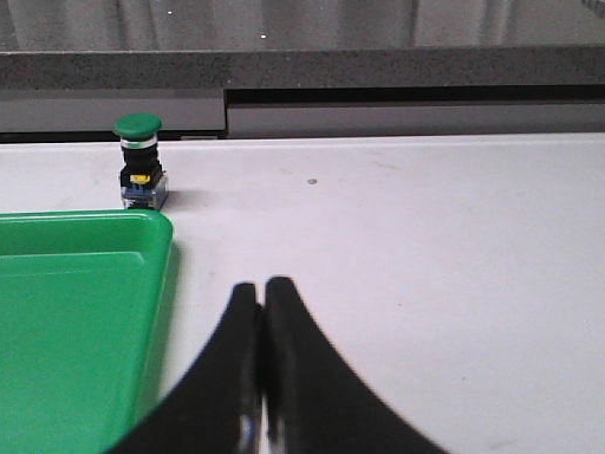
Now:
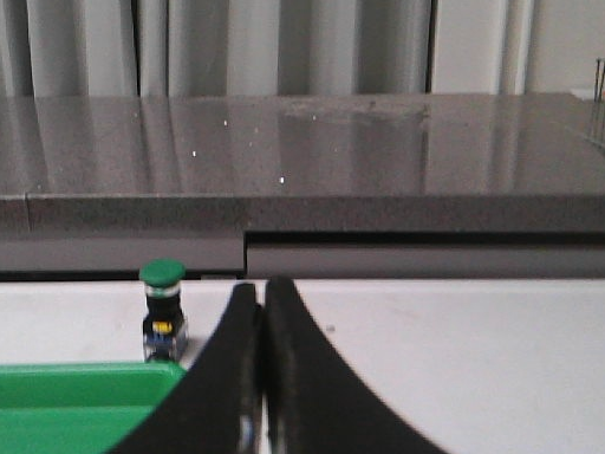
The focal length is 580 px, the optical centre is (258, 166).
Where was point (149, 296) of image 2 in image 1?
[125, 148]
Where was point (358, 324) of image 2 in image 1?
[341, 178]
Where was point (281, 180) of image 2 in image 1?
[263, 36]
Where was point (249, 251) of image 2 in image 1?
[230, 111]
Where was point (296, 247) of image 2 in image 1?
[278, 106]
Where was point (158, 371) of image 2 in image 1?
[139, 217]
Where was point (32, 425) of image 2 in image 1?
[12, 271]
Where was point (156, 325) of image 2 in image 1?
[134, 177]
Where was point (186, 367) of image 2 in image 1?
[167, 218]
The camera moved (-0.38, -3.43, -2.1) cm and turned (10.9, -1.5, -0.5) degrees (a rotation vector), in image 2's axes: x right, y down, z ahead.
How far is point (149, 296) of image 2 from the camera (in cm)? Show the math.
In image 1: (125, 148)
Lens distortion: small
Corrected for the turn = (125, 148) rotated by (-10.9, 1.5, 0.5) degrees = (139, 258)
Disparity in y = 258 - 296 = -38 px
Pixels from centre = 258 - 166 = 92 px
Depth = (focal length × move down - pixels from centre × move ahead) / disparity = (580 × (-3.43) - 92 × (-2.1)) / (-38) = (-1989.4 - (-193.2)) / (-38) = -1796.2 / (-38) = 47.3 cm
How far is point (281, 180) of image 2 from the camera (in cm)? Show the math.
In image 1: (263, 36)
Lens distortion: small
Corrected for the turn = (263, 36) rotated by (-10.9, 1.5, 0.5) degrees = (279, 149)
Disparity in y = 149 - 180 = -31 px
Pixels from centre = 149 - 166 = -17 px
Depth = (focal length × move down - pixels from centre × move ahead) / disparity = (580 × (-3.43) - (-17) × (-2.1)) / (-31) = (-1989.4 - 35.7) / (-31) = -2025.1 / (-31) = 65.3 cm
